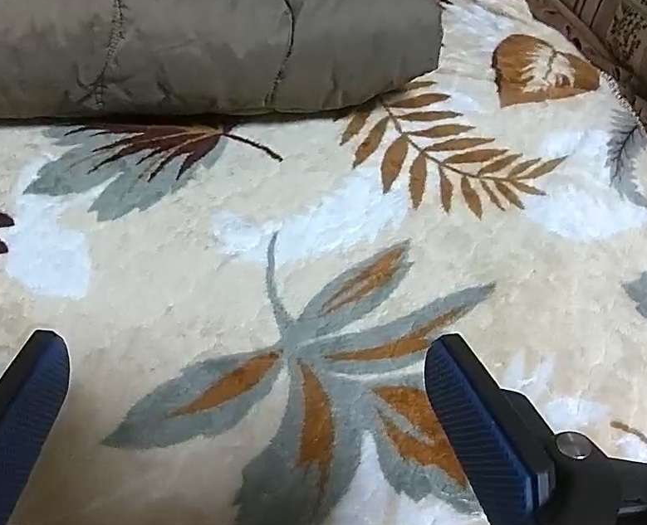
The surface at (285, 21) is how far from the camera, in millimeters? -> 263 millimeters.
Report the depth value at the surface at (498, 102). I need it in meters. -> 0.370 meters.
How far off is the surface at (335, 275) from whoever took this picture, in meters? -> 0.245 meters.
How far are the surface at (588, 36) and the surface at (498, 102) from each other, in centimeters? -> 23.2 centimeters.
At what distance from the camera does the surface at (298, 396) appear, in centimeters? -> 20.3 centimeters.
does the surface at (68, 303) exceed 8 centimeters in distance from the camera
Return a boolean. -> True
